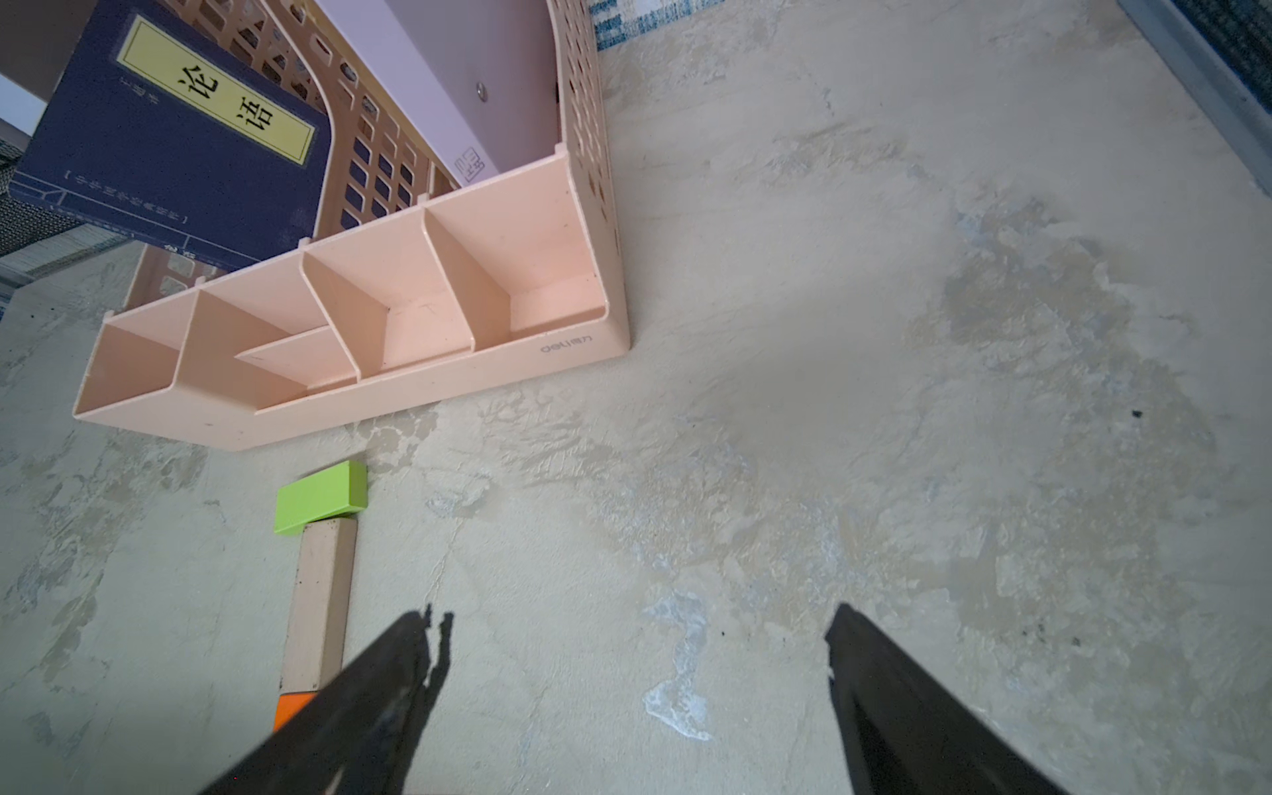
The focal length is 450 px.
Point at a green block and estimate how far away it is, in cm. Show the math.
Position in the image: (324, 495)
Opposite edges: (276, 514), (366, 481)
Size in pixels = sqrt((366 - 276)**2 + (514 - 481)**2) = 96 px
Physical size ~ 6.6 cm
Depth = focal length * physical size / size in pixels = 450 * 6.6 / 96 = 30.9 cm
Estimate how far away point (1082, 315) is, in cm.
21.8
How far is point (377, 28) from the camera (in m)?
0.174
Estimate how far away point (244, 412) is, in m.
0.286
